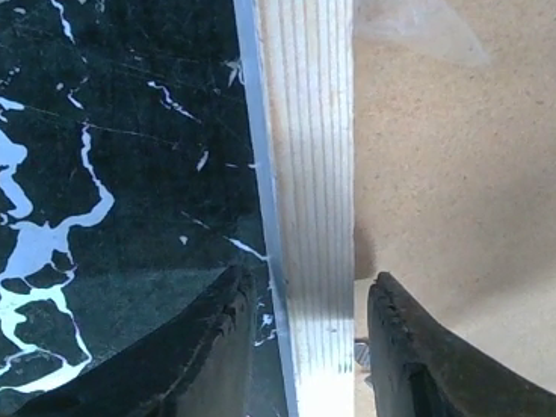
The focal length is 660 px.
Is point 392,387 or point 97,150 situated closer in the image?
point 392,387

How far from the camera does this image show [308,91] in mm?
109

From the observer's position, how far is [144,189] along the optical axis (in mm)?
135

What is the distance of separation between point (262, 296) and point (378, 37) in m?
0.079

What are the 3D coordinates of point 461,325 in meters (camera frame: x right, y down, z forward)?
(0.051, 0.032, 0.178)

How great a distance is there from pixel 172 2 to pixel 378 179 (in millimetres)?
53

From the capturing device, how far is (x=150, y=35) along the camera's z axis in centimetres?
11.3

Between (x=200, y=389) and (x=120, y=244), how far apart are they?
0.067m

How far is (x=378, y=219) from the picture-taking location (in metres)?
0.142

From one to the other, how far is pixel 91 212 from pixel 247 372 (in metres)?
0.046

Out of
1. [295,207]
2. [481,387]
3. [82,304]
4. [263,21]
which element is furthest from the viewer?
[82,304]

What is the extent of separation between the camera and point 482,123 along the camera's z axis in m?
0.131

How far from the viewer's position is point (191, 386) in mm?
81

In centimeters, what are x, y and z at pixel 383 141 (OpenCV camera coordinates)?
(2.1, -1.3, 12.8)

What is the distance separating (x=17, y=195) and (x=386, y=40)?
7.6 centimetres

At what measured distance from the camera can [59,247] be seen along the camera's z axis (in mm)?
140

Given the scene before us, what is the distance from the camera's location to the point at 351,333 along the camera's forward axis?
15.5cm

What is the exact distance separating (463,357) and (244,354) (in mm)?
51

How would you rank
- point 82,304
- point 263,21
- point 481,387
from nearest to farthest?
point 481,387
point 263,21
point 82,304

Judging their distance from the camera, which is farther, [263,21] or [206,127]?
[206,127]

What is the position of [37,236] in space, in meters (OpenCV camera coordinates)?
(-0.049, 0.006, 0.137)

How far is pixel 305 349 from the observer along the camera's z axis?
155 millimetres
